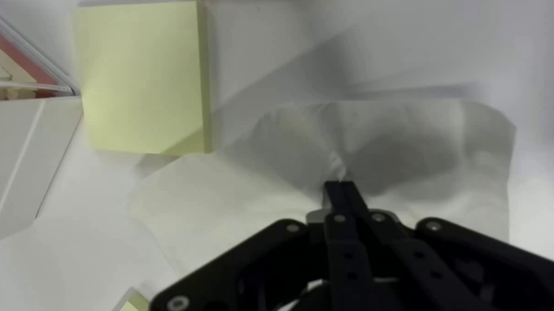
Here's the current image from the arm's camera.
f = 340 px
**Tell me the distance between the camera and the spot at pixel <342, 194>. (in mm)**
152 millimetres.

**Tell me how far into the scene the white napkin at <279, 175> sits, measured from the camera. (in mm)**
167 millimetres.

**How far back from the lens is the spot at pixel <387, 102> in mm?**
154 millimetres.

**Depth-wise, which is further back, the spot at pixel <22, 300> or the spot at pixel <412, 257>?**
The spot at pixel <22, 300>.

**I'd like the distance from the camera to the spot at pixel <551, 157>. (in mm)**
140 millimetres.

